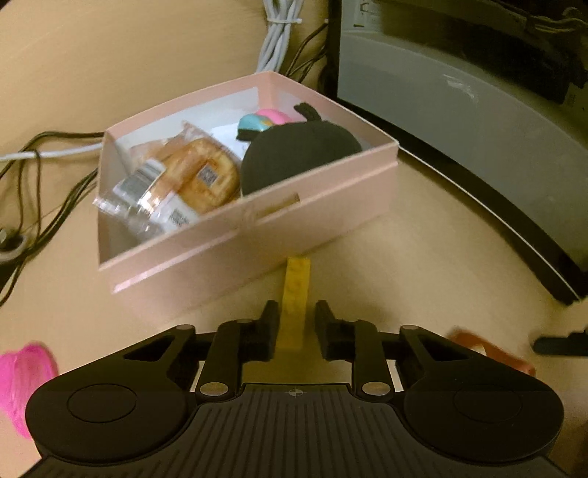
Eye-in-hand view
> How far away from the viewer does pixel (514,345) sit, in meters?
0.148m, roughly.
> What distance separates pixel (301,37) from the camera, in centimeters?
The depth is 28.2cm.
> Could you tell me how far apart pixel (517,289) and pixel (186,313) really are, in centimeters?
Just about 26.5cm.
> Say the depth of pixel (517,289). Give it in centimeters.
Approximately 17.7cm.
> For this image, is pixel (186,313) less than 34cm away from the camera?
Yes
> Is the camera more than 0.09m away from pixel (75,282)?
Yes
